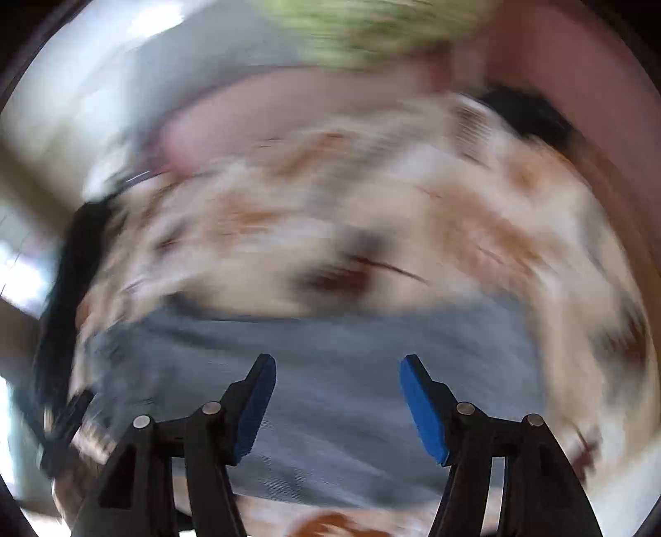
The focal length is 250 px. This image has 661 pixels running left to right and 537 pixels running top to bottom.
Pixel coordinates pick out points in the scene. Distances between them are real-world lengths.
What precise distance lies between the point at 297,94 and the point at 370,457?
24.99 inches

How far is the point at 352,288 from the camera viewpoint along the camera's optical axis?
10.65 inches

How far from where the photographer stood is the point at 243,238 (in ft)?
1.179

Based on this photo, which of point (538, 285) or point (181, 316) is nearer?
point (538, 285)

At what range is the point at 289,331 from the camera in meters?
0.266

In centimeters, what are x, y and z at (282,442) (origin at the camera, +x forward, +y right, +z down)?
(21.1, -5.0, 14.7)

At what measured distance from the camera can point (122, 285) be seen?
0.429 m

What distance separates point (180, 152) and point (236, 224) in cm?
41.1

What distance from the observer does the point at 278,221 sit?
350 mm

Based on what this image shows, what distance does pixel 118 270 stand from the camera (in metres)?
0.436

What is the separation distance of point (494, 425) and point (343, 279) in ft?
0.739

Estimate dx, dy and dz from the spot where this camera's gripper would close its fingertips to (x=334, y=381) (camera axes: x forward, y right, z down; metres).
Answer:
(0.100, -0.002, 0.049)

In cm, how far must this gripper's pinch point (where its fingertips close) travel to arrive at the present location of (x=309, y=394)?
12.0

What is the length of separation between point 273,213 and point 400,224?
0.626 feet

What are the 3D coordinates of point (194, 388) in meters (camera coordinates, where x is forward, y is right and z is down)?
(0.266, -0.175, 0.122)

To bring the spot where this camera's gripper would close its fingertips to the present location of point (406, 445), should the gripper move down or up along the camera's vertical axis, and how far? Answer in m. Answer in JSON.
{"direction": "down", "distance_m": 0.096}

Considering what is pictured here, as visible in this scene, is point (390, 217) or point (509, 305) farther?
point (390, 217)

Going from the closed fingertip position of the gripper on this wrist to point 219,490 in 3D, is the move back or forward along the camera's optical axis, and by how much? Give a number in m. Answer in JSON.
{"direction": "back", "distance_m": 0.087}

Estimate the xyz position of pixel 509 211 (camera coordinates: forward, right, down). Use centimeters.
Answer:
(24.7, 21.4, -9.8)

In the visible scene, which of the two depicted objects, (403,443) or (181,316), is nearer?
(403,443)

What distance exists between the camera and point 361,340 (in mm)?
240

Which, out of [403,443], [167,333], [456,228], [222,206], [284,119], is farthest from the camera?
[284,119]

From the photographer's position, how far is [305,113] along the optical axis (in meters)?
0.469

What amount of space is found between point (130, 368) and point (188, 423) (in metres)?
0.379

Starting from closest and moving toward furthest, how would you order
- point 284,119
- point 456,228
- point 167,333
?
point 456,228
point 167,333
point 284,119

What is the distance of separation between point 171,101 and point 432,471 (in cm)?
82.7

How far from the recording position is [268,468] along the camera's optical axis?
200 mm
